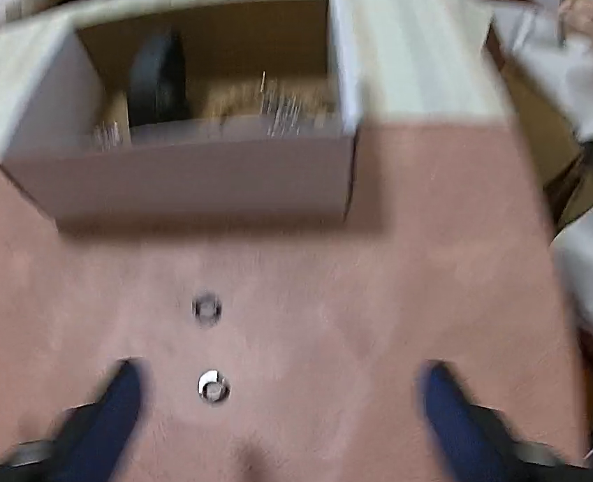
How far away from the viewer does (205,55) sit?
0.258 m

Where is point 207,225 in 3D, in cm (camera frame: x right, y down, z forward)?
(-4.7, -0.8, 22.5)

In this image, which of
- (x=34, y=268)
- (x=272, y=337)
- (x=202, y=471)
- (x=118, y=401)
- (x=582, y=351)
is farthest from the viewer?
(x=582, y=351)

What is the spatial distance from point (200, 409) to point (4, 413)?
11.4 cm

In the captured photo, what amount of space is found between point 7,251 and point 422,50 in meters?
0.316

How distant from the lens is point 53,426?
0.176 m

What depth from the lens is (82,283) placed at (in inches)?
8.37

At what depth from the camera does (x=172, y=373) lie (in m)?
0.189

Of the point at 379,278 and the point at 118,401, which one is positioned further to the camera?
the point at 379,278

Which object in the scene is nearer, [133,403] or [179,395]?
[133,403]

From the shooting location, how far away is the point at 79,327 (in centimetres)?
20.1

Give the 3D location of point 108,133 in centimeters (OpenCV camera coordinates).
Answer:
(-12.4, -7.2, 26.0)

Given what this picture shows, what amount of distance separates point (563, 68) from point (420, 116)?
0.517 meters

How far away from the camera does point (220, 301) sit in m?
0.204

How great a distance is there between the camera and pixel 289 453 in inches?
6.68

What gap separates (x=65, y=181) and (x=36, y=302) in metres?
0.073

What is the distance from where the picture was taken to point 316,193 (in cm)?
20.5

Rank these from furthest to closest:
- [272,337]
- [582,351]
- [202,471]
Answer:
[582,351], [272,337], [202,471]

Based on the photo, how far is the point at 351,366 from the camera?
0.187 m

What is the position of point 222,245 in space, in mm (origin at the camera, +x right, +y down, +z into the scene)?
(-38, 2, 219)

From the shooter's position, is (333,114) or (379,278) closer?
(379,278)

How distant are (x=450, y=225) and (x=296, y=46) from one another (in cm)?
14.5

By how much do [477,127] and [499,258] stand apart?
9.2cm
